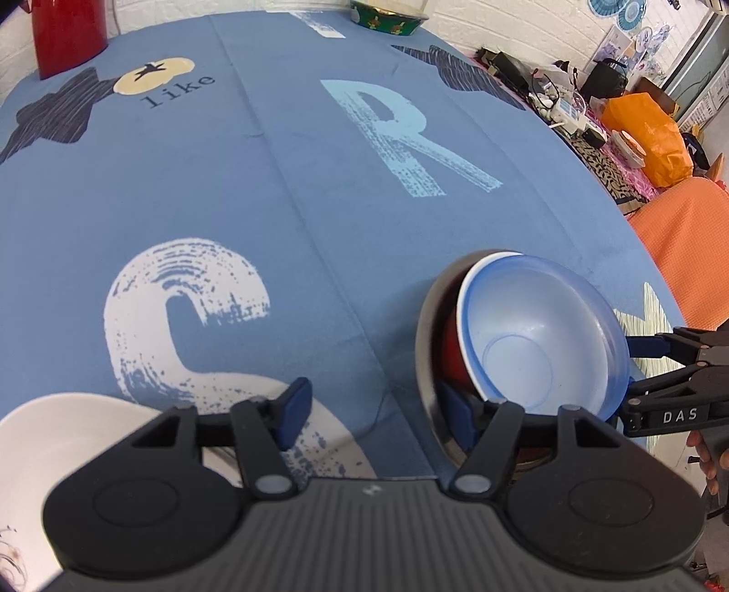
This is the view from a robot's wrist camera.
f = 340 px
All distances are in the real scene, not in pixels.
point-to-point distance the point at (356, 354)–the point at (520, 509): 0.145 m.
the point at (422, 275) depth estimate: 0.229 m.
the point at (222, 49) camera distance: 0.329 m.
